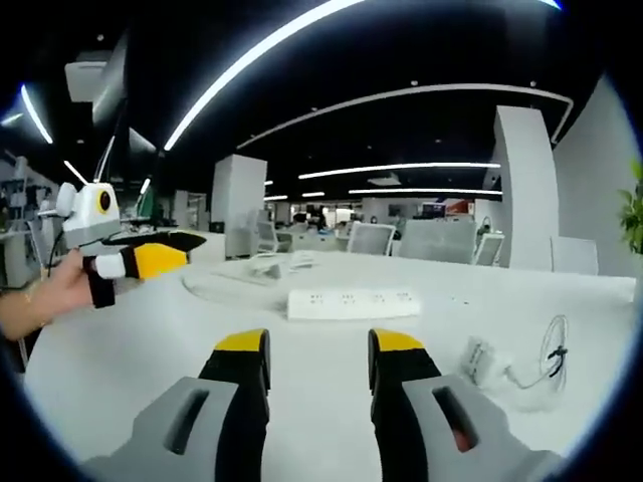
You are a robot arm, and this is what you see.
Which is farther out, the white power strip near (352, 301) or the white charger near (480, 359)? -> The white power strip, by depth.
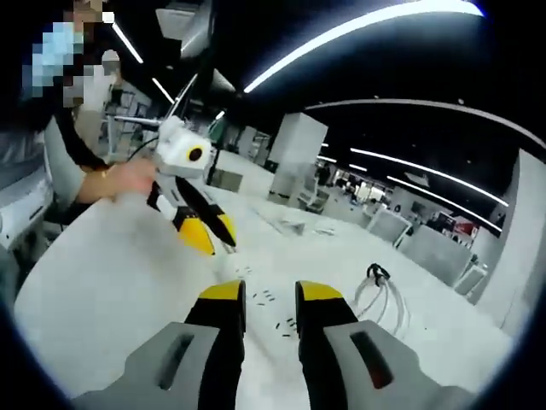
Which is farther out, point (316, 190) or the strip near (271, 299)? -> Point (316, 190), by depth.
